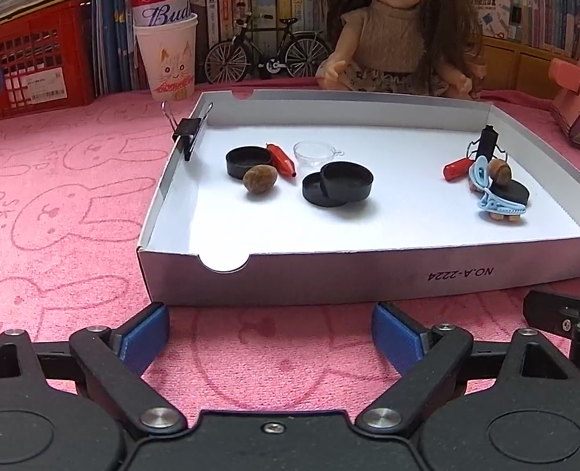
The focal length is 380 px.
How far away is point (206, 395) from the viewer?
0.449 ft

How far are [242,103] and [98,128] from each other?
6.42 inches

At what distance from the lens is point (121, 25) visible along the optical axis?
1.293ft

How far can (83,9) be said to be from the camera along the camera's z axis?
36.5 cm

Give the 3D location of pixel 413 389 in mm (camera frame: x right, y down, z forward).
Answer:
(26, 32, 71)

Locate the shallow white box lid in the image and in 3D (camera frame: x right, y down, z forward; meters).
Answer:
[377, 275], at (0.038, 0.017, 0.163)

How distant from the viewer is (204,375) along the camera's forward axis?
0.472 feet

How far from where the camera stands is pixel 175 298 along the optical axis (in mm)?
166

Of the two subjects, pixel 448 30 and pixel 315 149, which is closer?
pixel 315 149

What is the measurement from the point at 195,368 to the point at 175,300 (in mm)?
35

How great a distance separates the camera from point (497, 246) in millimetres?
159

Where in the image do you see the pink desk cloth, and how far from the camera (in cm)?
[22,222], 21.8 cm

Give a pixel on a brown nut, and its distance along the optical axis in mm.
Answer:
(259, 177), 236 mm

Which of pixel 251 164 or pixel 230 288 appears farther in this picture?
pixel 251 164

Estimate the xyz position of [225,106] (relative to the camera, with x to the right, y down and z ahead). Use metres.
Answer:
(-0.059, -0.120, 0.333)

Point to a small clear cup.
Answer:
[314,152]

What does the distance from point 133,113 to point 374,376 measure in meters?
0.378

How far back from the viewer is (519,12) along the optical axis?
434mm

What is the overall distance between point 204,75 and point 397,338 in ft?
1.502

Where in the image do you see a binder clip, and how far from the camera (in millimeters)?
(187, 135), 242 millimeters

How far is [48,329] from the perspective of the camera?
0.500 feet

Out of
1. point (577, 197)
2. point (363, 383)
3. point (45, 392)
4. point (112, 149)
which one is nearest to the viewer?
point (45, 392)
